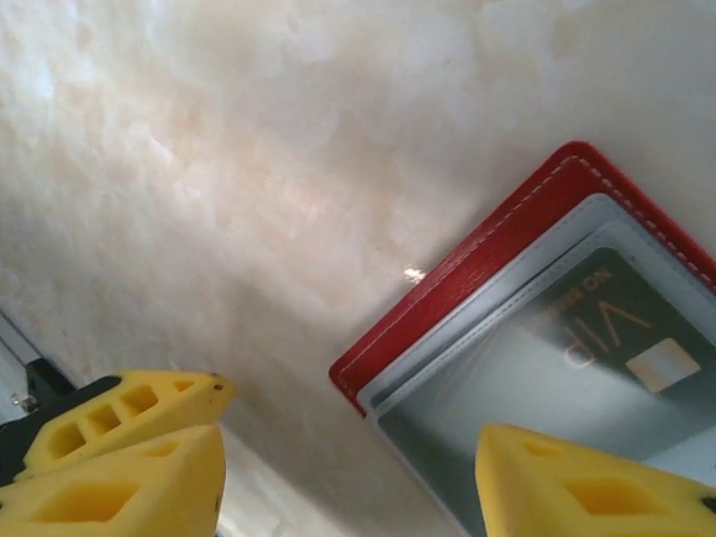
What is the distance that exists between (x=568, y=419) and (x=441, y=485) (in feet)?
0.148

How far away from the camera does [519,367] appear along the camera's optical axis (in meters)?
0.125

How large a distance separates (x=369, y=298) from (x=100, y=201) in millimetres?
149

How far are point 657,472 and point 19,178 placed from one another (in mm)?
313

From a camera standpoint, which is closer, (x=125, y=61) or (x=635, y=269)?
(x=635, y=269)

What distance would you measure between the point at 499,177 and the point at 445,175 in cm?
1.4

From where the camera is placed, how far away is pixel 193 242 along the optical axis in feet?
0.631

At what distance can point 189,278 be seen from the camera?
201 millimetres

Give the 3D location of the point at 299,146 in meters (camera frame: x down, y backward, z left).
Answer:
(-0.038, -0.150, 0.018)

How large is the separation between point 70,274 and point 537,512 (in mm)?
269

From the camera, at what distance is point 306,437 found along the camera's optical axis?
18.7 cm

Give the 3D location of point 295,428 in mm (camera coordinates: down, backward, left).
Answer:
(63, -190, 24)

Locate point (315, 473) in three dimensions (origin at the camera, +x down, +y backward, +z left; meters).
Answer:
(0.081, -0.191, 0.017)

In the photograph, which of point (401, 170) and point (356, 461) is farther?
point (356, 461)

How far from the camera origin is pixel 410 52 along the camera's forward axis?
0.400 feet

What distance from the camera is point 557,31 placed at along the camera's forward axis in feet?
0.338

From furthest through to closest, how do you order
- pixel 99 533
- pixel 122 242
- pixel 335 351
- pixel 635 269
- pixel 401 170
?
pixel 122 242, pixel 335 351, pixel 401 170, pixel 635 269, pixel 99 533

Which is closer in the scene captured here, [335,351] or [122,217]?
[335,351]

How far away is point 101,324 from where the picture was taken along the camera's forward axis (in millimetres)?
256

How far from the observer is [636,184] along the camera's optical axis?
0.103 m

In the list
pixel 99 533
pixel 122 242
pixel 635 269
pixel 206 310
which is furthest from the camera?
pixel 122 242

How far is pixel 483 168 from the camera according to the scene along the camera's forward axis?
120 mm

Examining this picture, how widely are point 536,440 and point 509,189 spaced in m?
0.060
